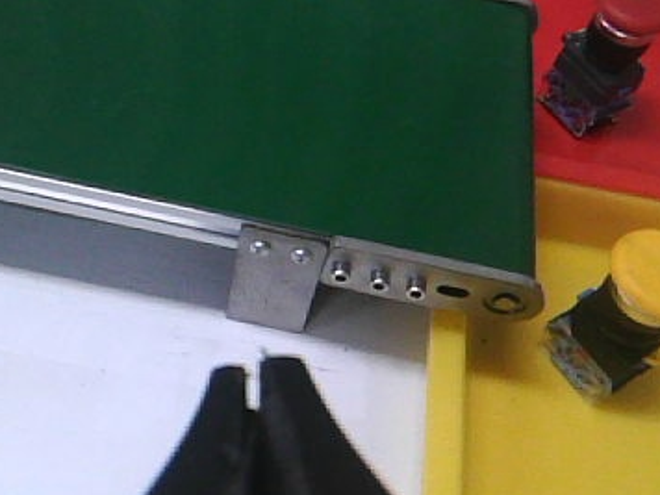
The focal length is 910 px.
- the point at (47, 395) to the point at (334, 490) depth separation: 274 mm.
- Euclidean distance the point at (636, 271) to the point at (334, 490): 282 mm.
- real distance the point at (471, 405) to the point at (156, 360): 131 mm.
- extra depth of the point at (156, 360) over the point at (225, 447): 284 mm.
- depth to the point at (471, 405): 387 mm.
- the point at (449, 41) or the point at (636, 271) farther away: The point at (449, 41).
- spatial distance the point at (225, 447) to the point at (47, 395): 288 mm.
